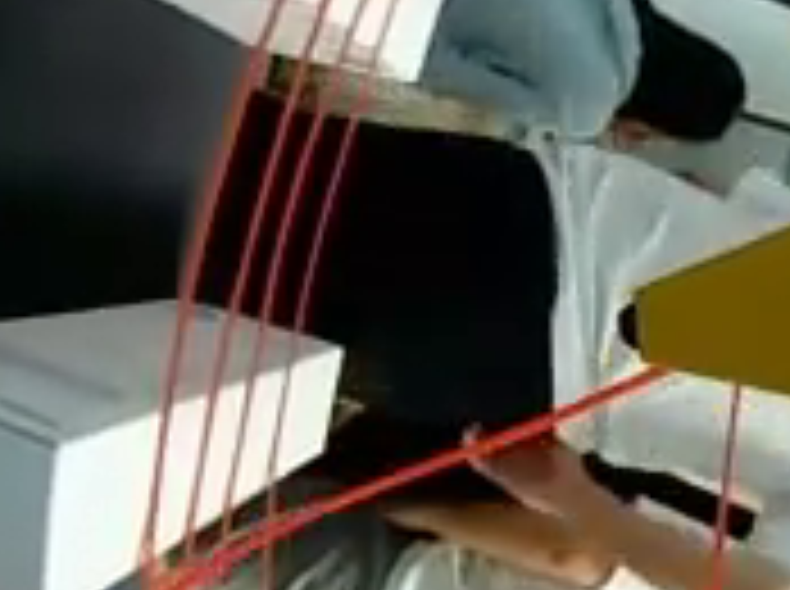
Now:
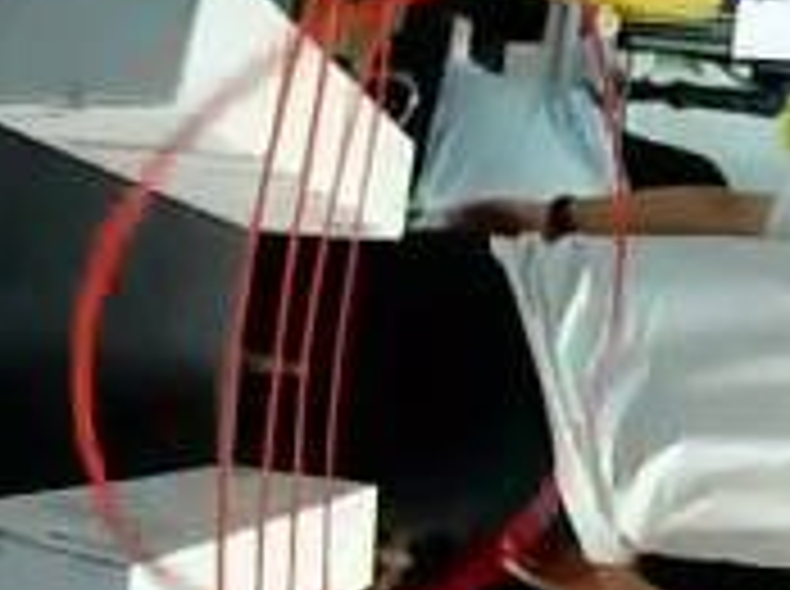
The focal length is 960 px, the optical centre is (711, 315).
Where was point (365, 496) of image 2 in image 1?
[330, 360]
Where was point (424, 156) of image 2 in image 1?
out of view
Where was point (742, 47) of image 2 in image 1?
out of view
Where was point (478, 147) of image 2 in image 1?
out of view
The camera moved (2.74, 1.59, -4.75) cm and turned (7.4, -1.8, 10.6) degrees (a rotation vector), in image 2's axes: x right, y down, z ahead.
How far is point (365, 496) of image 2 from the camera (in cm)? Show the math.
Same point in image 1: (330, 360)
Lens distortion: too large to triangulate
Depth ≈ 53.2 cm
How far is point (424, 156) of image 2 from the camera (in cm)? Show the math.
Same point in image 1: out of view, so can't triangulate
Depth ≈ 145.4 cm
